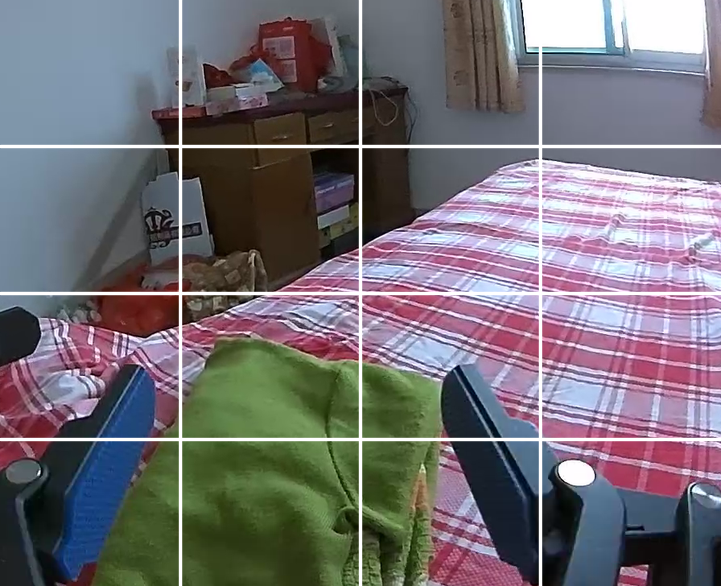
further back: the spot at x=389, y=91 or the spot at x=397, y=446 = the spot at x=389, y=91
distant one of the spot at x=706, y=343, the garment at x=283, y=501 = the spot at x=706, y=343
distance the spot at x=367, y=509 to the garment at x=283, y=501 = 5.2 centimeters
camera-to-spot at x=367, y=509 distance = 28.8 centimeters
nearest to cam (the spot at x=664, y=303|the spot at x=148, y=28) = the spot at x=664, y=303
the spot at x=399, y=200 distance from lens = 252.5 centimeters
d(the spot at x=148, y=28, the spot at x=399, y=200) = 148.5 centimeters
